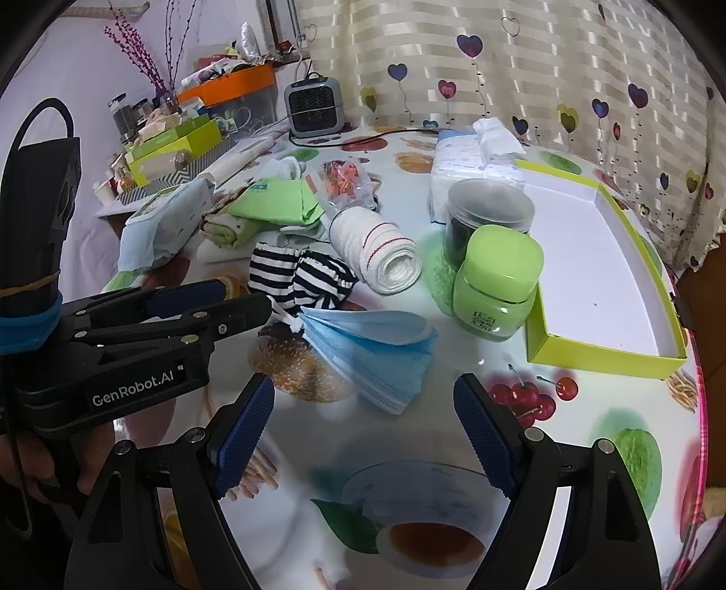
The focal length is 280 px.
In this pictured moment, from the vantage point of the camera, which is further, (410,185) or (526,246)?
(410,185)

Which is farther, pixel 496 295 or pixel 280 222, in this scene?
pixel 280 222

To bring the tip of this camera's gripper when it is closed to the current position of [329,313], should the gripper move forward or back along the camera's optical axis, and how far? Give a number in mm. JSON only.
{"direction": "forward", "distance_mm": 34}

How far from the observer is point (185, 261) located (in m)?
0.284

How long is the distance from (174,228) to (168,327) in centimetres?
25.5

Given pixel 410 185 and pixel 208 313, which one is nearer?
pixel 208 313

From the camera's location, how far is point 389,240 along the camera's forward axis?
0.176 meters

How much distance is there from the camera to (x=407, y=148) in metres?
0.409

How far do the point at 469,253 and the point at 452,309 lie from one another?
5.9 cm

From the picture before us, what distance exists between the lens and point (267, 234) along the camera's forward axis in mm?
249

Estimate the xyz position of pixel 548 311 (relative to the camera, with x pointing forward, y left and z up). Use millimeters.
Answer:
(180, -144, -5)

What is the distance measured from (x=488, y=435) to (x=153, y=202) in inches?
16.29

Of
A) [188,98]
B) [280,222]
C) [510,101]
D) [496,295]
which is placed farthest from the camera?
[188,98]

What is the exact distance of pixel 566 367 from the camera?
15.1 centimetres

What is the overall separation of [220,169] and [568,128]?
0.779m

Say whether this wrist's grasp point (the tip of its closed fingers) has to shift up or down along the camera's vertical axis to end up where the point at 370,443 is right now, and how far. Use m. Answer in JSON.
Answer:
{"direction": "down", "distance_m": 0.042}

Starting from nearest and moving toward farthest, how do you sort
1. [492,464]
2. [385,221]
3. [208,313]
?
[492,464] < [208,313] < [385,221]

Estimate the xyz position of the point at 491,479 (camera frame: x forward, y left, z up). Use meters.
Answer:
(0.070, -0.042, -0.056)

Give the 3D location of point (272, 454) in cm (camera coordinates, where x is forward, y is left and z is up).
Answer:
(14.3, 5.3, -8.9)

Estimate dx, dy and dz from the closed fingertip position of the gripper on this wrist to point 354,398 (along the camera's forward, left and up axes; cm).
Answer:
(3.4, 0.5, -2.1)

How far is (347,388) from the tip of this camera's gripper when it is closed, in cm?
4.3

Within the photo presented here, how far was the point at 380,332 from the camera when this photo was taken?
15.4cm

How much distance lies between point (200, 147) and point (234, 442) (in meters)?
0.718

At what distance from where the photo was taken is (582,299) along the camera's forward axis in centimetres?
18.1

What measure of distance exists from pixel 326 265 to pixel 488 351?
0.124 metres

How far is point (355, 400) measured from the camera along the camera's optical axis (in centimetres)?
16.2

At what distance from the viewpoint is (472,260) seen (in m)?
0.145
